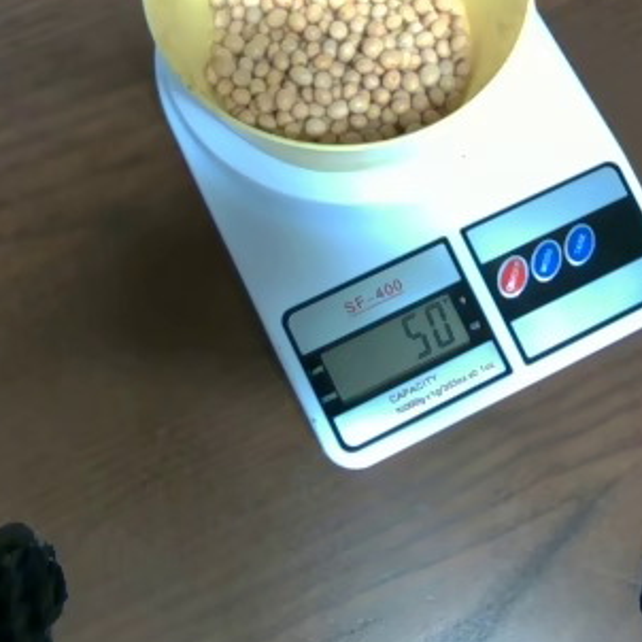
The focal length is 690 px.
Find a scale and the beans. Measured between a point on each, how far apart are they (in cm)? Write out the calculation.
Scale: pixel (271, 258), depth ≈ 24.9 cm
Beans: pixel (334, 35), depth ≈ 23.9 cm
Offset in the image plane ≈ 8.0 cm
Depth offset = 24.9 − 23.9 = 1.0 cm
Total distance = √(offset in the image plane² + depth offset²) = √(8.0² + 1.0²) = 8.1 cm
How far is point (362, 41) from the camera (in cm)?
24.0
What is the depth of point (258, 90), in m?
0.236
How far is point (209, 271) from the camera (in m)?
0.271
